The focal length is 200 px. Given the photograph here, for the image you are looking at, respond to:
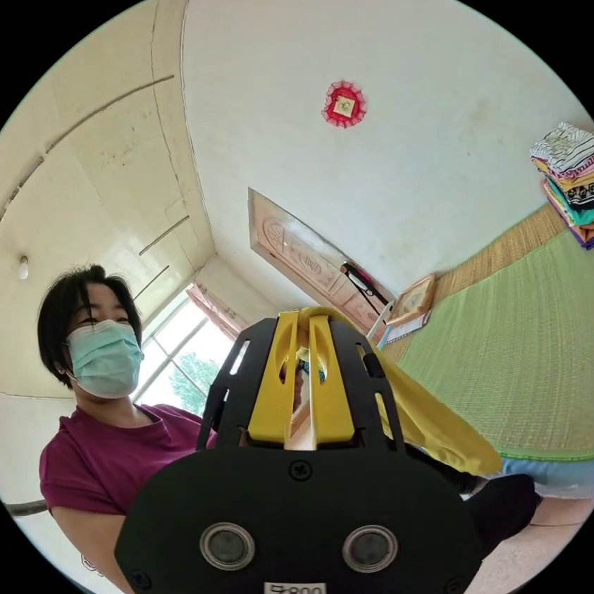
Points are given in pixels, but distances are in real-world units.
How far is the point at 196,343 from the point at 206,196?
2520mm

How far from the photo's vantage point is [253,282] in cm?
360.1

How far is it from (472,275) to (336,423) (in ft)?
3.918

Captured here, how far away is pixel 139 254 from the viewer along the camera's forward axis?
222.8 cm

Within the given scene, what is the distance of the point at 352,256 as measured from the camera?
64.30 inches

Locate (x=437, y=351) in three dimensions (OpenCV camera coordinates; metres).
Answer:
(0.632, 0.231, 0.724)

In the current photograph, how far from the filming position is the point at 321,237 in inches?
68.12

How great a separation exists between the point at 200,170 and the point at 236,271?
2.003 m

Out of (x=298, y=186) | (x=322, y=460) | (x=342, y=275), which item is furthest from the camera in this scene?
(x=342, y=275)

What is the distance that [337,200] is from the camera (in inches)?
52.00

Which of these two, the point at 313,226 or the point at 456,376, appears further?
the point at 313,226

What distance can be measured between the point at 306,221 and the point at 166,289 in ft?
9.795

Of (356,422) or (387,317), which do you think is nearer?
(356,422)

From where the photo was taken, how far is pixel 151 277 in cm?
272.8

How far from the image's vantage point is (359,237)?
1.438 metres

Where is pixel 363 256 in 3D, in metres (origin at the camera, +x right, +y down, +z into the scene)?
(0.537, -0.334, 1.550)

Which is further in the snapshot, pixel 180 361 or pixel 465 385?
pixel 180 361

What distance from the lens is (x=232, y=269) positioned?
3.676m

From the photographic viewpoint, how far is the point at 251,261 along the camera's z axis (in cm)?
304.0

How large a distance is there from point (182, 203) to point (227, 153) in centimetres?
111.2

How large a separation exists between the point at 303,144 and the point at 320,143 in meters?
0.143

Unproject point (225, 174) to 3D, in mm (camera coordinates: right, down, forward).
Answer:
(-765, -1326, 1833)

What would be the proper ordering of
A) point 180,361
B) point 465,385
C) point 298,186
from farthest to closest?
point 180,361 → point 298,186 → point 465,385
